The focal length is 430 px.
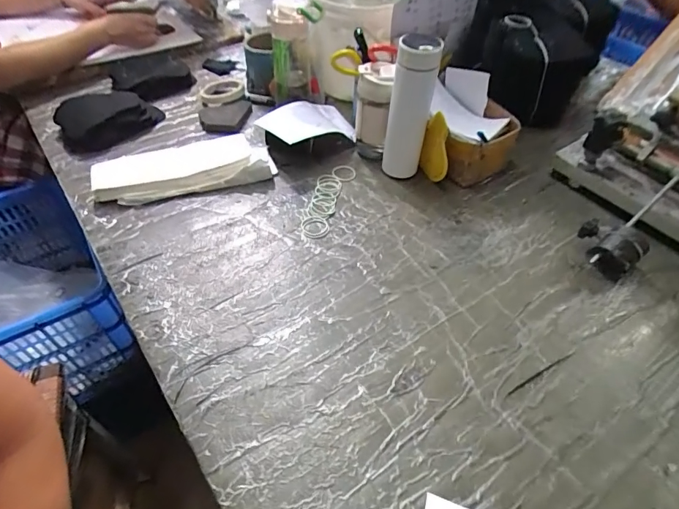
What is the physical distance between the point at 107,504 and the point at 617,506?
0.882 metres

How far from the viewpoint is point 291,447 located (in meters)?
0.455

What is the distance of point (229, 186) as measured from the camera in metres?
0.727

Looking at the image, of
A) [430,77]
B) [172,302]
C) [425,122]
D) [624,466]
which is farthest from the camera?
[425,122]

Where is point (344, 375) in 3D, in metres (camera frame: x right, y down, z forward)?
(0.006, 0.147, 0.516)

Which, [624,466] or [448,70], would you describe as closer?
[624,466]

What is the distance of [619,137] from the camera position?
67.2 centimetres

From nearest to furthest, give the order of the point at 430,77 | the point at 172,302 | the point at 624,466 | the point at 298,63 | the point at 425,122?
1. the point at 624,466
2. the point at 172,302
3. the point at 430,77
4. the point at 425,122
5. the point at 298,63

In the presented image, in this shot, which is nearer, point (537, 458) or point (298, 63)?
point (537, 458)

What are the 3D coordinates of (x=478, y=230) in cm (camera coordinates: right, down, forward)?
(22.3, -3.8, 68.3)

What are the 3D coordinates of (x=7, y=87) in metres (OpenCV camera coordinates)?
(-0.675, -0.340, 0.867)

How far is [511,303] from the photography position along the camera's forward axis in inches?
23.20

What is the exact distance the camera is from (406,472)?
445 mm

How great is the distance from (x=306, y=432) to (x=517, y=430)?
0.235 m

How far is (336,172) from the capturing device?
0.765 m

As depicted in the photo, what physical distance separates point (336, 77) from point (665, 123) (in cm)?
55.8

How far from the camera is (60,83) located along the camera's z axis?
910mm

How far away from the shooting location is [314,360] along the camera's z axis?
1.731 feet

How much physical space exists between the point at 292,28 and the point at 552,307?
23.86 inches

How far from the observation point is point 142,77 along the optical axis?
90.0cm

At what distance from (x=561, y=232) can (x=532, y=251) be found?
76 mm

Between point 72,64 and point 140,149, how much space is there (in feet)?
1.131

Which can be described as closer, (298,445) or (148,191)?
(298,445)
